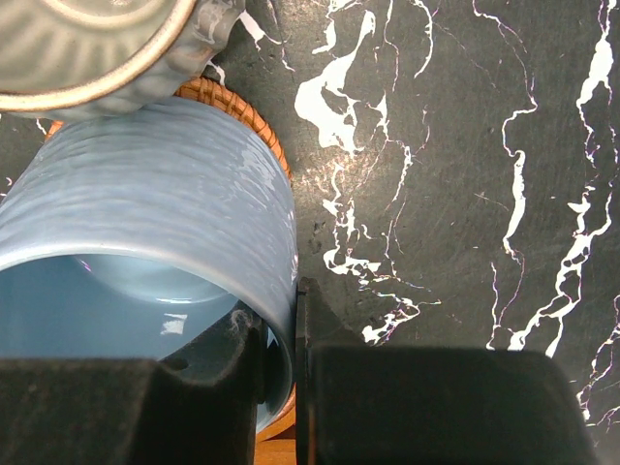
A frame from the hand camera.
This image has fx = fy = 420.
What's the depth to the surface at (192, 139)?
4.8 inches
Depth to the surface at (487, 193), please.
8.4 inches
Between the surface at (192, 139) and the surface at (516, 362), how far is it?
4.3 inches
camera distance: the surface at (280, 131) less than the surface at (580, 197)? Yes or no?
yes
